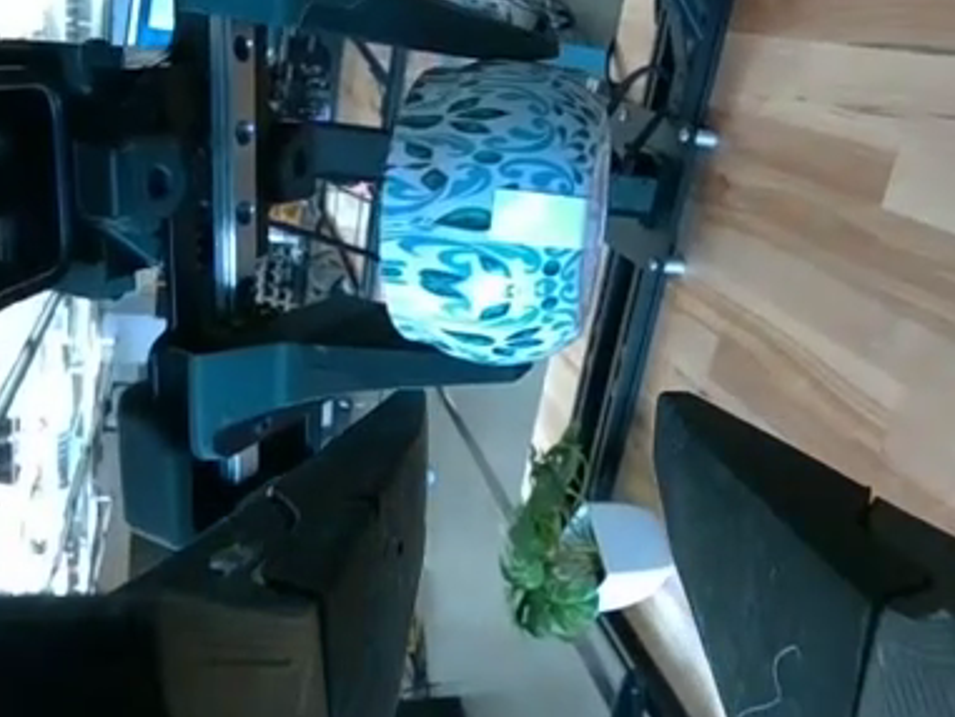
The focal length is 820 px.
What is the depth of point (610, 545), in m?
0.64
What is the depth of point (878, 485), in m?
0.47
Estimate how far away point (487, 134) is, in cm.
14.5
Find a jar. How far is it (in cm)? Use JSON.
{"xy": [485, 199], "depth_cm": 14.3}
